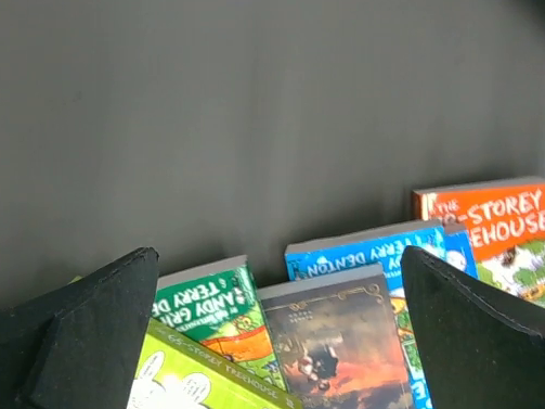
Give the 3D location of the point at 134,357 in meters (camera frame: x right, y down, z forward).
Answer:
(-0.042, 0.046, 0.128)

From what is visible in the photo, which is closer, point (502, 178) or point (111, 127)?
point (111, 127)

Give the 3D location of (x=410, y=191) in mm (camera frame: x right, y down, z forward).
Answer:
(132, -12, 405)

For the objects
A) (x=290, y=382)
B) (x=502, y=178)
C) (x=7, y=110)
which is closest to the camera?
(x=7, y=110)

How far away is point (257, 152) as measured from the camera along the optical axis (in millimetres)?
355

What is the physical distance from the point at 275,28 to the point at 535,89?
0.935ft

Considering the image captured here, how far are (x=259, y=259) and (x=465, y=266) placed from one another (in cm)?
18.0

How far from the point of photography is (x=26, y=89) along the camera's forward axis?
0.981ft

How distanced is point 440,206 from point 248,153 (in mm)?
181

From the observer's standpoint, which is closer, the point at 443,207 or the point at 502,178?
the point at 443,207

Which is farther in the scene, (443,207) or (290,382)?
(443,207)

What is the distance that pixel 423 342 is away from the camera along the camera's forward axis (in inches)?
4.99

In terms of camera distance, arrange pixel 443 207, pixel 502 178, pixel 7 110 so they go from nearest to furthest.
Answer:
pixel 7 110
pixel 443 207
pixel 502 178

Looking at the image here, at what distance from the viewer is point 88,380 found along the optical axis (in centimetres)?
9.8

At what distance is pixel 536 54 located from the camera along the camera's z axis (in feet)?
1.395

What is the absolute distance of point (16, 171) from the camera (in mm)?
305

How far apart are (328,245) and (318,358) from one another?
9.3 cm

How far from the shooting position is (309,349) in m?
0.346

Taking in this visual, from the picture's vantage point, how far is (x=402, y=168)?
0.398 metres

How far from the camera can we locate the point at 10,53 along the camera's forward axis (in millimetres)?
292

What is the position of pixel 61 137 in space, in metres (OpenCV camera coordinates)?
(-0.155, -0.049, 0.310)

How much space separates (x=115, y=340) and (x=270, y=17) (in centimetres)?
29.7

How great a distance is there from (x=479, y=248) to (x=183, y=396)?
287mm
